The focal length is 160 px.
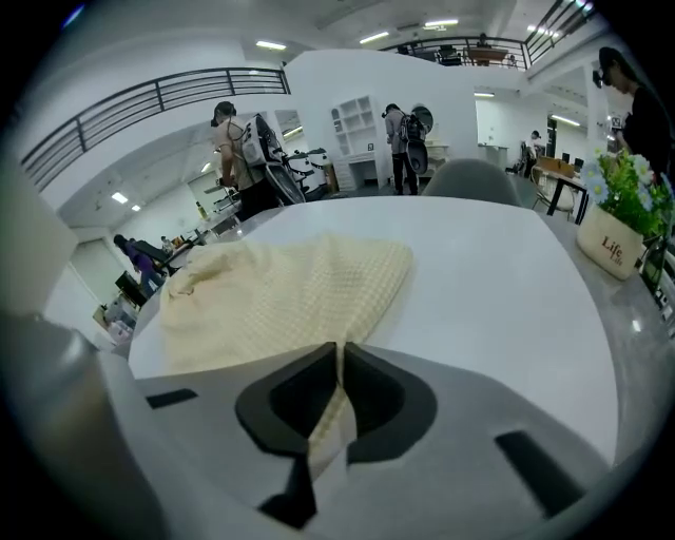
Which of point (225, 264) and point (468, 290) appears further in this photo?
point (225, 264)

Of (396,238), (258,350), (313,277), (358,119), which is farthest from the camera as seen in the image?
(358,119)

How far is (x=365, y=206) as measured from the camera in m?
0.379

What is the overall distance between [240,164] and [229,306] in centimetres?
141.1

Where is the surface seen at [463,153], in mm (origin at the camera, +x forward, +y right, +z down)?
(2205, 2401, -2157)

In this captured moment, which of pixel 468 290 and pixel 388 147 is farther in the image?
pixel 388 147

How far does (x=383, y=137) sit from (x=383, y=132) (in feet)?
0.359

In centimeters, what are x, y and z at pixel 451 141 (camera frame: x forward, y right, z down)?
(218.3, 215.7, -235.6)

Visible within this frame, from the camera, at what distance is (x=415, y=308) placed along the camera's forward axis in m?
0.134

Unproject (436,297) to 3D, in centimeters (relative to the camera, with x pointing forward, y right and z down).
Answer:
(13.5, 9.2, 3.1)

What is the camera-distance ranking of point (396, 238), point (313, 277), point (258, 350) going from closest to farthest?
point (258, 350) → point (313, 277) → point (396, 238)

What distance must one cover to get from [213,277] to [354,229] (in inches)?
10.91

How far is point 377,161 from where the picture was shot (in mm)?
2844

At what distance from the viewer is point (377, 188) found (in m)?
3.179

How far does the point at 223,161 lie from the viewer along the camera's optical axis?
96.1 cm

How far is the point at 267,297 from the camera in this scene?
0.544 ft

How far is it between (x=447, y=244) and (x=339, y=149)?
4.124 m

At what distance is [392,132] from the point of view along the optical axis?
1784 mm

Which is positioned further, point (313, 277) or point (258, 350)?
point (313, 277)

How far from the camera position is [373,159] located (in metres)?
2.910

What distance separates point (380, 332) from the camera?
127mm

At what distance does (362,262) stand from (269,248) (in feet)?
0.596

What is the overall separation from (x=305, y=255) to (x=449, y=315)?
173mm
